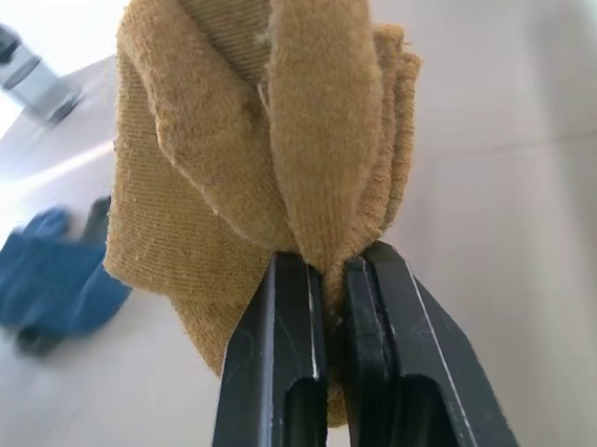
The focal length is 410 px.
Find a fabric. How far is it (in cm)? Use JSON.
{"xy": [264, 98], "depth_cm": 7.5}
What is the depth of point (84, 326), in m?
0.330
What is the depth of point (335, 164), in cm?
6.9
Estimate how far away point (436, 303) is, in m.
0.067
